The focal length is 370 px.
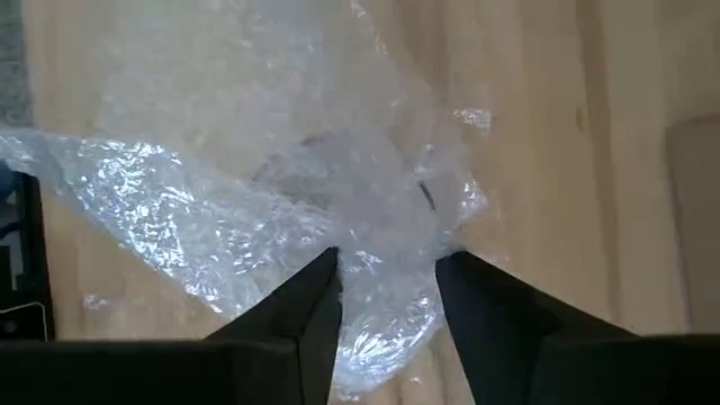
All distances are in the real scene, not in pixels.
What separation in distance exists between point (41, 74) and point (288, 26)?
19.3cm

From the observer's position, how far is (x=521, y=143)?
257 mm

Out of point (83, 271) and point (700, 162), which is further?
point (83, 271)

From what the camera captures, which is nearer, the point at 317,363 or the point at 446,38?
the point at 317,363

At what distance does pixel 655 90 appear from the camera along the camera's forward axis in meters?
0.253

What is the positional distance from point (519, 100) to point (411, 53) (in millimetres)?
84

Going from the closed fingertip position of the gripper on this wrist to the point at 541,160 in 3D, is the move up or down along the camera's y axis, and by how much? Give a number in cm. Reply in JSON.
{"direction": "up", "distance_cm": 4.9}

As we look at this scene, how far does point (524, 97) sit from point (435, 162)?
7.8 centimetres

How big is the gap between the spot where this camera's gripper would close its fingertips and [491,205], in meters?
0.172

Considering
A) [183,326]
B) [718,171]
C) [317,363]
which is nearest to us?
[317,363]

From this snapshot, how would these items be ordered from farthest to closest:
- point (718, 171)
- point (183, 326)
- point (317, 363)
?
point (183, 326) > point (718, 171) > point (317, 363)

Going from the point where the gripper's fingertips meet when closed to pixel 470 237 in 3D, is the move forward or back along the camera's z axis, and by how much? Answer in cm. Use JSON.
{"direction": "forward", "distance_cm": 15.0}

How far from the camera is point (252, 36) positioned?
0.267 m

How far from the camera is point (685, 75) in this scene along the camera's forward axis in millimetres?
252

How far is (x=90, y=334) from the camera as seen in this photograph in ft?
0.880

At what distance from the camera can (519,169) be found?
25.7 cm

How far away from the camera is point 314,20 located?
0.868 feet

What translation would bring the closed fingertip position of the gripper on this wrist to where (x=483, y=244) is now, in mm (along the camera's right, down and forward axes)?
(78, 11, 149)

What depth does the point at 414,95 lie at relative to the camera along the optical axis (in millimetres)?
261

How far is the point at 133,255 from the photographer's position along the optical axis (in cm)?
26.8

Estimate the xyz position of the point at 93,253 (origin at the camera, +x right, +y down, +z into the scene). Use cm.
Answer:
(-19.8, 3.8, 26.9)

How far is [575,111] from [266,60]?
0.225 m

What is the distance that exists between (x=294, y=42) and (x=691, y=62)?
0.280 metres

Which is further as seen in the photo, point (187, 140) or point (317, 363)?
point (187, 140)

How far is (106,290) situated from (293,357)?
11.16 inches

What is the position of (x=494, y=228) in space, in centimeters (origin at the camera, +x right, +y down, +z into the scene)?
(9.6, 1.8, 25.8)

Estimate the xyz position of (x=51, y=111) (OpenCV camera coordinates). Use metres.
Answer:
(-0.233, -0.069, 0.273)
